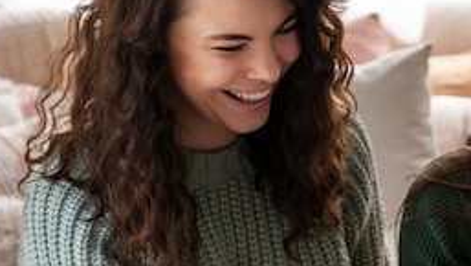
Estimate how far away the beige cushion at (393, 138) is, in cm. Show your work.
Endpoints: (386, 53), (394, 230)
Actual size ≈ 27.5 cm
Size in pixels = √((394 - 386)² + (230 - 53)²) = 177 px
Focal length ≈ 1470 px
Distance = focal length × actual size / size in pixels = 1470 × 27.5 / 177 = 228.4 cm
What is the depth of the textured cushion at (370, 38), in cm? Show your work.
Endpoints: (346, 51), (390, 31)
Actual size ≈ 8.6 cm
Size in pixels = √((390 - 346)² + (51 - 31)²) = 48 px
Distance = focal length × actual size / size in pixels = 1470 × 8.6 / 48 = 263.4 cm
